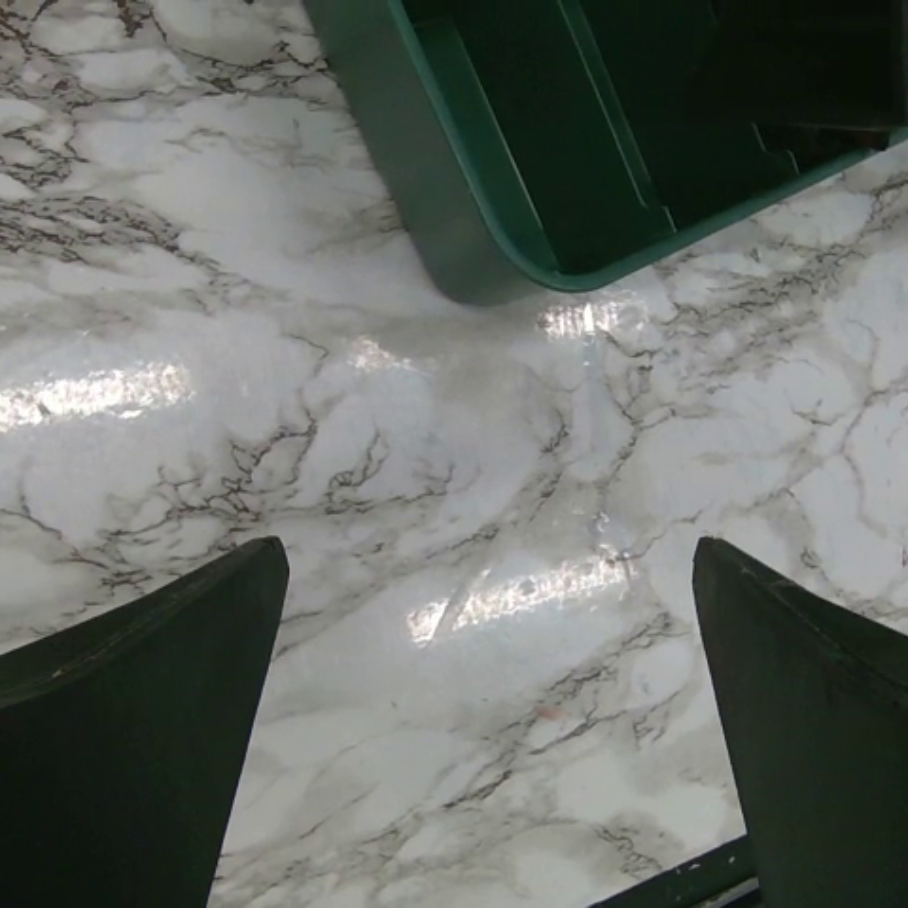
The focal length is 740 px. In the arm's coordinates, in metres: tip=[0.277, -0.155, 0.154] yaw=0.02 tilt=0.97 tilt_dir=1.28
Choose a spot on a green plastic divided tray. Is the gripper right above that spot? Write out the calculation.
Green plastic divided tray: at (541, 152)
Where the gripper would land: (348, 525)
Offset right in the image ≈ 0.070 m
Offset up in the image ≈ 0.143 m
Image right, in the arm's axes = (cos(yaw), sin(yaw)) = (cos(0.02), sin(0.02)) = (1.000, 0.020)
Image up, in the arm's axes = (-sin(yaw), cos(yaw)) = (-0.020, 1.000)
Move = offset right × image right + offset up × image up = 0.070 × (1.000, 0.020) + 0.143 × (-0.020, 1.000) = (0.067, 0.144) m
Goal = tip + move = (0.277, -0.155) + (0.067, 0.144) = (0.344, -0.011) m
Distance to move = √(0.067² + 0.144²) = 0.159 m
Lined up (within 0.02 m)? 0.159 ≥ 0.02, so no
